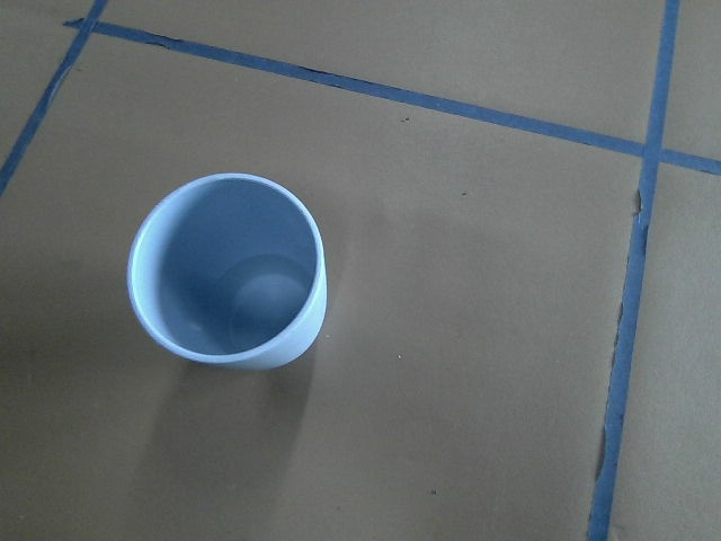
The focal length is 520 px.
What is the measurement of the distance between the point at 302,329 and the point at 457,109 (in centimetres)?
20.2

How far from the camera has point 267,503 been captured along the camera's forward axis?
0.278 m

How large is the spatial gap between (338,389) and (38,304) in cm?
18.9

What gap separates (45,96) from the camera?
1.179ft

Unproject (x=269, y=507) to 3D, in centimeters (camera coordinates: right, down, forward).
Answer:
(-4.9, 12.7, 27.8)

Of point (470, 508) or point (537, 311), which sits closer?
point (470, 508)

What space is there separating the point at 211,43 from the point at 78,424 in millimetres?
264

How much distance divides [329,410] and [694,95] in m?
0.315

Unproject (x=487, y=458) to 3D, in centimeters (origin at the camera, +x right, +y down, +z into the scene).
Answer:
(6.8, 10.3, 28.2)

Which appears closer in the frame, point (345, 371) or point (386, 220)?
point (345, 371)

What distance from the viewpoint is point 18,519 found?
0.279m

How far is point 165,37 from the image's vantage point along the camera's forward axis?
0.372m

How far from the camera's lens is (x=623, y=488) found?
10.88 inches

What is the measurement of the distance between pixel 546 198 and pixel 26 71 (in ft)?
1.205

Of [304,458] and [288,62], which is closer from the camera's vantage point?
[304,458]

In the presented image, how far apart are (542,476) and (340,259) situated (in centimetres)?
16.5

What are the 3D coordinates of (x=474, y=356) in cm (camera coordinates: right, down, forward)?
(6.5, 5.0, 29.9)

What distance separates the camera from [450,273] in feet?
1.029

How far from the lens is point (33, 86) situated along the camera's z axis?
14.24 inches

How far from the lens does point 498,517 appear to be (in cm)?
27.4

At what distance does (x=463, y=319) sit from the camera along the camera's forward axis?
305 mm

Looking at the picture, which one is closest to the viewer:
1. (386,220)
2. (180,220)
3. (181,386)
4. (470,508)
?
(180,220)

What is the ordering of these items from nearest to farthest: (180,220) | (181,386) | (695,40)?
1. (180,220)
2. (181,386)
3. (695,40)
